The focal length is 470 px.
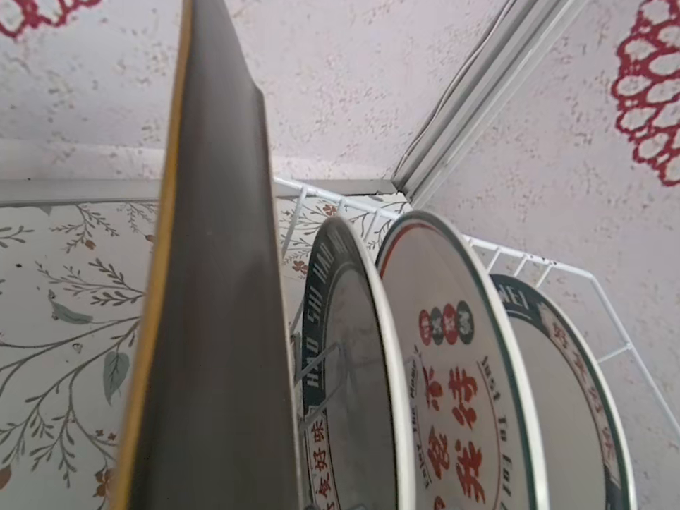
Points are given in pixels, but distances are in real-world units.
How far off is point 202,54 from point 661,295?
48.8 cm

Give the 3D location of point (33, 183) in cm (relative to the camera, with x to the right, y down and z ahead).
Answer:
(-22.5, -4.8, 33.3)

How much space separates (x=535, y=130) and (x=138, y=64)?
0.401 meters

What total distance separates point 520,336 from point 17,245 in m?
0.299

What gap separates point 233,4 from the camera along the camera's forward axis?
1.168 feet

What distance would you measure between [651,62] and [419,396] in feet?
1.236

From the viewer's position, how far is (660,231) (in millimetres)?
463

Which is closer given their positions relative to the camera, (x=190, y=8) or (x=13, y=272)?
(x=190, y=8)

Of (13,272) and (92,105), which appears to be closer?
(13,272)

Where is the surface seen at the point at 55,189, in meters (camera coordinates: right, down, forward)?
(-0.212, -0.044, 0.339)

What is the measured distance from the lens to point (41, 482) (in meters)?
0.211

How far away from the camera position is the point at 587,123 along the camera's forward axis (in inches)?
19.73

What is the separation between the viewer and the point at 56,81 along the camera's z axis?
0.321 m

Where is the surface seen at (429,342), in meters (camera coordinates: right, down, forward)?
(0.047, 0.046, 0.258)

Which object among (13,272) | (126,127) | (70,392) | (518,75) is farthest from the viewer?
(518,75)

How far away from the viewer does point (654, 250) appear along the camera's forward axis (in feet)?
1.530

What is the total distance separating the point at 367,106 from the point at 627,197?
0.862 ft

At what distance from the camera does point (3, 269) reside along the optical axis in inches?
10.65

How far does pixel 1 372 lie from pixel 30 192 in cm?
14.2

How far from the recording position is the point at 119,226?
1.104ft

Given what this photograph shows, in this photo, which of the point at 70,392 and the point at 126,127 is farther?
the point at 126,127

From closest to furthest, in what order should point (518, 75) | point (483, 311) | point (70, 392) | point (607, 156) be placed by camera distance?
point (483, 311), point (70, 392), point (607, 156), point (518, 75)

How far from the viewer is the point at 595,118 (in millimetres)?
497
